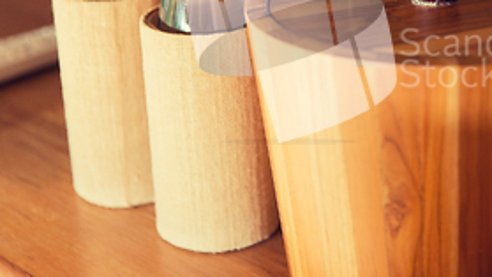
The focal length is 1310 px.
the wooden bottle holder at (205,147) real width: 7.2 cm
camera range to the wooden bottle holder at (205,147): 82.3 cm
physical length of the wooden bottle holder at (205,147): 15.9 cm
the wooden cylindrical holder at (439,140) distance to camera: 67.3 cm
